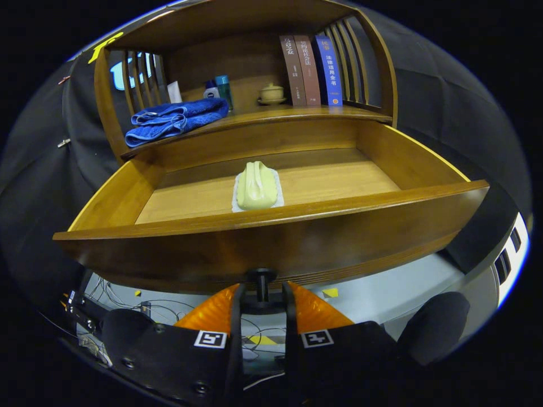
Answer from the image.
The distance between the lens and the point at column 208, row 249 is 110 millimetres.
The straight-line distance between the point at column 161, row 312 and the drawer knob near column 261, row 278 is 1082 millimetres.
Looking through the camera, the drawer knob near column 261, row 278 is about 123 millimetres away.
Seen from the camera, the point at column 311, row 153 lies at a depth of 395 millimetres.
